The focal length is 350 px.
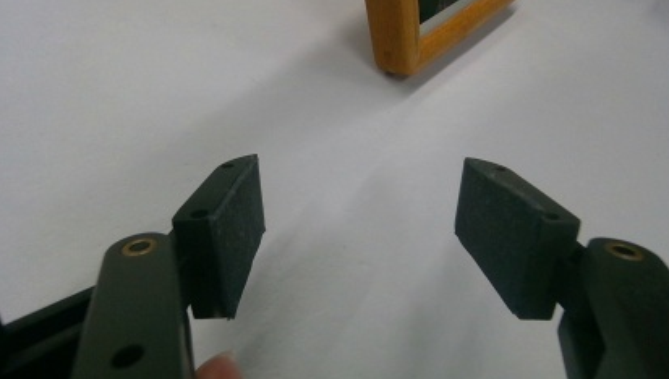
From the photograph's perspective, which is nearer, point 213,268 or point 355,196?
point 213,268

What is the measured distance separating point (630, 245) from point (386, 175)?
0.09 meters

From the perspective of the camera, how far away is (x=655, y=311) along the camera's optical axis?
0.06 m

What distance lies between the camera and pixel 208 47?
174mm

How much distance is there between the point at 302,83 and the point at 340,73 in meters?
0.02

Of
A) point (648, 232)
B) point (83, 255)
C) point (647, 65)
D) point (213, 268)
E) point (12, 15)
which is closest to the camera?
point (213, 268)

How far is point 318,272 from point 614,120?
0.18 meters

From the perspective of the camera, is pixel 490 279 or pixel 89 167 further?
pixel 89 167

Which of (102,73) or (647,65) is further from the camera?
(647,65)

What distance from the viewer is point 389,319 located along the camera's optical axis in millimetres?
118

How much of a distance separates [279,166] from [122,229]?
61 mm

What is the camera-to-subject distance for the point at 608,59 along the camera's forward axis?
0.21 meters

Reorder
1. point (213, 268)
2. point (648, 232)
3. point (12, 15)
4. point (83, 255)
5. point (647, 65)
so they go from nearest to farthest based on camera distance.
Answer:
point (213, 268) < point (83, 255) < point (648, 232) < point (12, 15) < point (647, 65)

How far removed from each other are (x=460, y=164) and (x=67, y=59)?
18.4 cm

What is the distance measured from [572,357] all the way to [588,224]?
10.8 centimetres

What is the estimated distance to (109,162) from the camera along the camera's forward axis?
136mm

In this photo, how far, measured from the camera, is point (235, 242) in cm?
7.9

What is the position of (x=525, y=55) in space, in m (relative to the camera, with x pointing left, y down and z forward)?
(-0.110, -0.077, 0.200)

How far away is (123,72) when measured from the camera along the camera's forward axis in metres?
0.16

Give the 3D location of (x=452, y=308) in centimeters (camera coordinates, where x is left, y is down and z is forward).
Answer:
(-4.1, 4.2, 12.2)

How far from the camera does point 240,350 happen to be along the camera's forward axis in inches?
4.26

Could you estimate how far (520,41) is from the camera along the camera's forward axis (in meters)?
0.21

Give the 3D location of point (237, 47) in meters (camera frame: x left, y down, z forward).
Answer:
(0.049, -0.071, 0.177)
